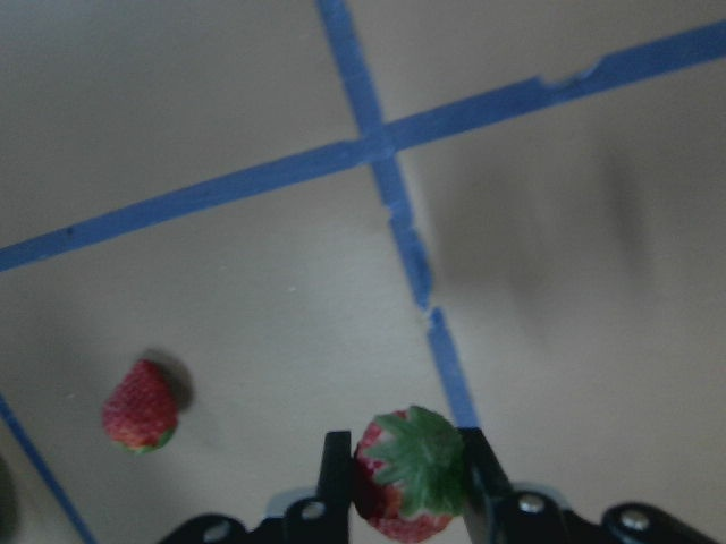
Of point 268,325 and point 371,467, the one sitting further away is point 268,325.
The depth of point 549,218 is 173 mm.
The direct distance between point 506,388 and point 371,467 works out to 86 mm.
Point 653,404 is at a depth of 191 mm.
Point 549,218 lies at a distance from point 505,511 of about 97 mm.
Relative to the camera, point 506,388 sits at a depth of 202 mm.
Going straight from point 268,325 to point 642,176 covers 145 mm.
